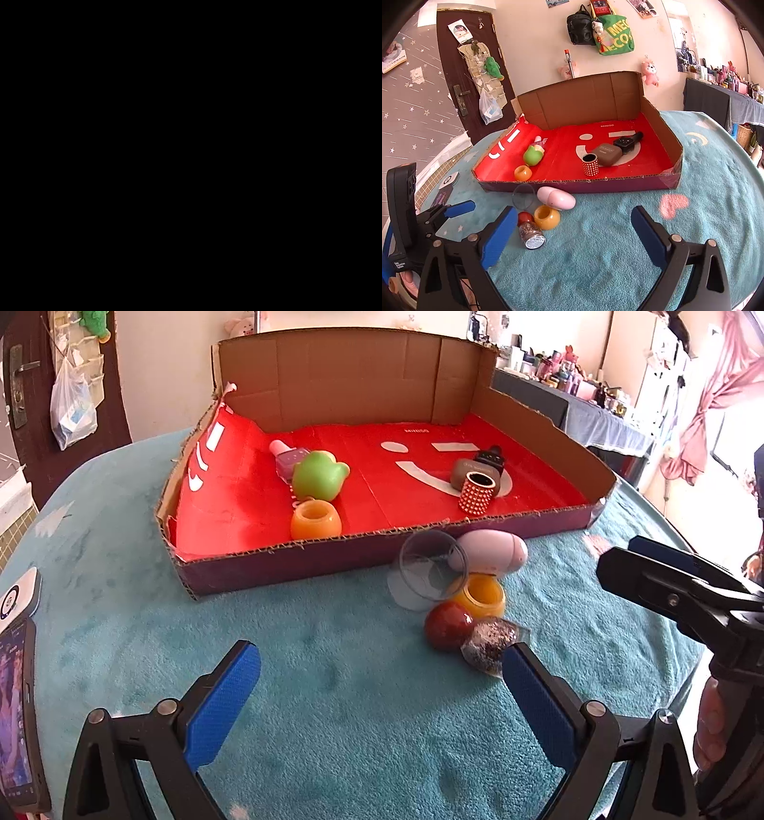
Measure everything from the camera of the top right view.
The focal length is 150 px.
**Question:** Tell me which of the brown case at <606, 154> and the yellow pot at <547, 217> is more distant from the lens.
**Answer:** Probably the brown case.

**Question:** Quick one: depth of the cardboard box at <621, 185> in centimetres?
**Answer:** Roughly 17.8 cm.

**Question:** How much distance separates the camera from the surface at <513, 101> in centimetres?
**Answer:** The surface at <513, 101> sits about 37.2 cm away.

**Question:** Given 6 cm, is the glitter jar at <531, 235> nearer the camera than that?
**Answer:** Nope

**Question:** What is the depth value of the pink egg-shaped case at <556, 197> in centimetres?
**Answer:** Depth: 17.1 cm.

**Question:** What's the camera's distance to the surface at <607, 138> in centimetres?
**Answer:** About 32.3 cm.

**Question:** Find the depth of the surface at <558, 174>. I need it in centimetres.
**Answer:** Around 26.0 cm.

